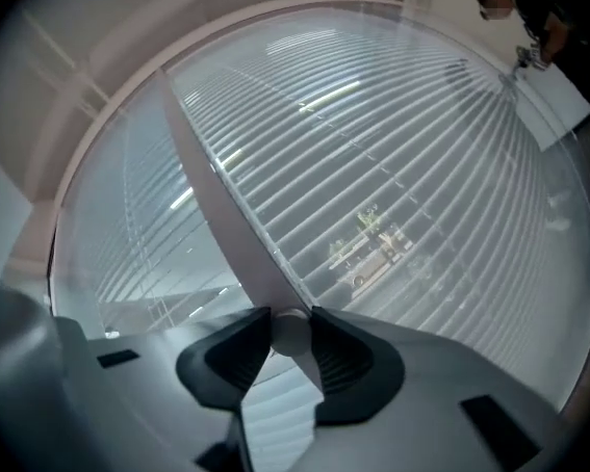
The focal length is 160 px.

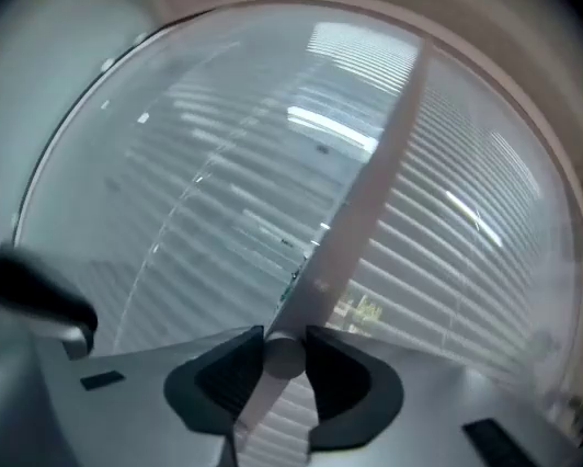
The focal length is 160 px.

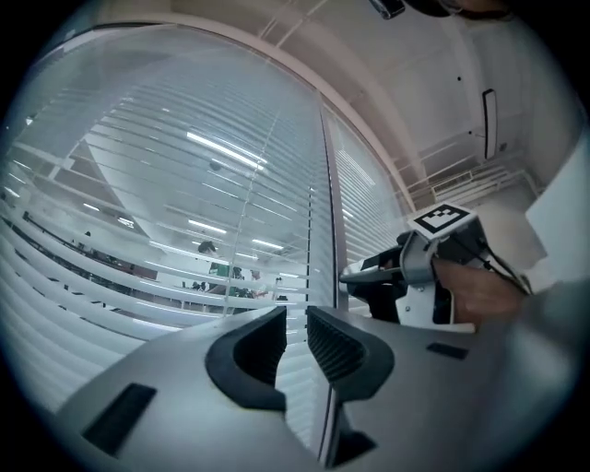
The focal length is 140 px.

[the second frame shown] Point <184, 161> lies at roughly 184 mm from the camera.
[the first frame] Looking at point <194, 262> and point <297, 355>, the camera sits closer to point <297, 355>.
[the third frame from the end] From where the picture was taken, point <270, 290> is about 111 mm away.
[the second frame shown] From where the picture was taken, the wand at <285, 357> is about 100 mm away.
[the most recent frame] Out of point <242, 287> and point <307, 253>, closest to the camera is point <242, 287>.
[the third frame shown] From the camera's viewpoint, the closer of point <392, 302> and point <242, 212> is point <392, 302>.
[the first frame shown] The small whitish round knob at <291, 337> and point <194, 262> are 137 mm apart.
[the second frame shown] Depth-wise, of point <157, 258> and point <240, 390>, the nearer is point <240, 390>.
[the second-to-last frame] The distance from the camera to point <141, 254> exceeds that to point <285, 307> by 45 mm.
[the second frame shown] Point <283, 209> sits 158 mm from the camera.
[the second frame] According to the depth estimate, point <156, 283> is 144 mm from the camera.
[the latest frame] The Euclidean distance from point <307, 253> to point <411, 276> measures 159 mm.
